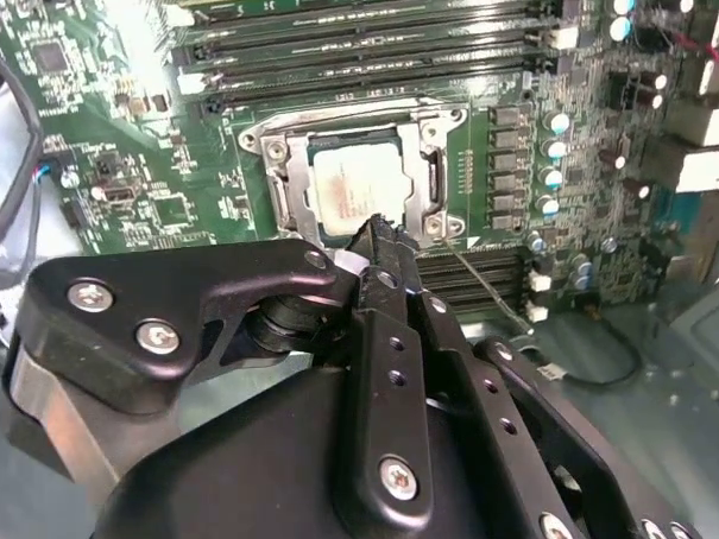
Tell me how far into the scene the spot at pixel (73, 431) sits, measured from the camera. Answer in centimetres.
About 6.4 centimetres
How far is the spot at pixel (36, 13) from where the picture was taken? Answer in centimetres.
About 18.3 centimetres
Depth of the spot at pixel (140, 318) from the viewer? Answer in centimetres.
About 6.9 centimetres
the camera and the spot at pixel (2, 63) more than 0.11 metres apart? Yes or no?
Yes
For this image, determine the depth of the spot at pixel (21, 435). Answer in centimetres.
About 7.5 centimetres
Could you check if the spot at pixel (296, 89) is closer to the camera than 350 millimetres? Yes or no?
Yes
